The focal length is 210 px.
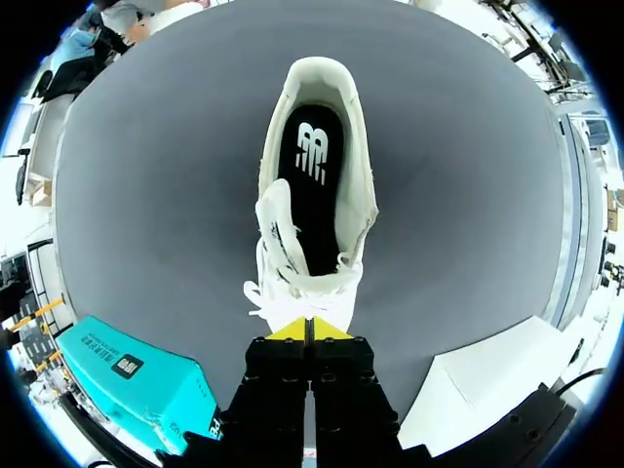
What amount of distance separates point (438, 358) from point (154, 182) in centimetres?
51.8

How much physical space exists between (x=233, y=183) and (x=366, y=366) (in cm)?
22.5

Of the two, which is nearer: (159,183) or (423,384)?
(159,183)

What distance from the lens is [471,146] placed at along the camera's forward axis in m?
0.208

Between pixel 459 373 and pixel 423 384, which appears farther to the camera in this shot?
pixel 423 384

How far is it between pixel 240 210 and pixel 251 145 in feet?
0.254

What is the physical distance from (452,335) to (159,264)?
0.475 meters

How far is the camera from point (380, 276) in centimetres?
23.8

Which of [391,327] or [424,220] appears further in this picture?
[391,327]

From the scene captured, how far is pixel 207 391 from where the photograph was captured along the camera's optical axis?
10.49 inches

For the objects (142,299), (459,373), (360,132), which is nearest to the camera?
(360,132)

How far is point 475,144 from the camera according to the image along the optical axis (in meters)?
0.207

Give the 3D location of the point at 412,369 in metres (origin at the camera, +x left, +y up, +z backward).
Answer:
(-0.172, -0.218, -0.264)

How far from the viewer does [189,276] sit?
0.243 meters

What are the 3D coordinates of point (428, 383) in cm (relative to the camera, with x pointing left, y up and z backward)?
(-20.9, -25.6, -25.2)

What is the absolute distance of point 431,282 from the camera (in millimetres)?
239

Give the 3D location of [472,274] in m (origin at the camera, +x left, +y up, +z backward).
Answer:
(-0.245, -0.053, -0.237)

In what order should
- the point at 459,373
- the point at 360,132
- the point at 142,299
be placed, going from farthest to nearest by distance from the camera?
the point at 142,299, the point at 459,373, the point at 360,132

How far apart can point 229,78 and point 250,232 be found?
0.217 metres

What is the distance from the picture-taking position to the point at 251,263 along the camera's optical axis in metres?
0.238

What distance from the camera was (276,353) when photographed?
6.6cm

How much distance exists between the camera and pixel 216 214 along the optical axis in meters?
0.230

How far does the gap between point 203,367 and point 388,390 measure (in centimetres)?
32.5
